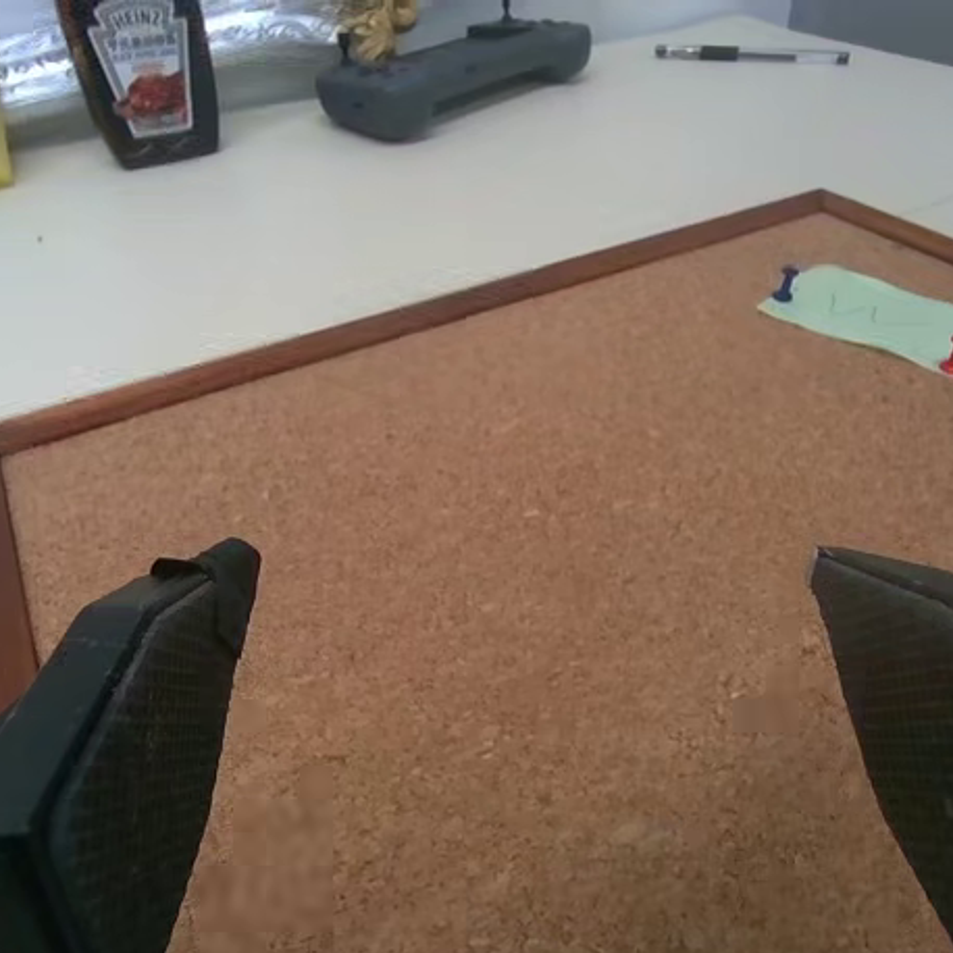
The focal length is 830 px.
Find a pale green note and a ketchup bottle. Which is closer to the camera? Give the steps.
Pale green note: pixel (837, 302), depth ≈ 31.2 cm
Ketchup bottle: pixel (140, 50), depth ≈ 45.7 cm
Comparison: 31.2 < 45.7
Closer: pale green note
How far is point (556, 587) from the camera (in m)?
0.205
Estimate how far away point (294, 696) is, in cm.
18.4
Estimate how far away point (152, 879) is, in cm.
7.1
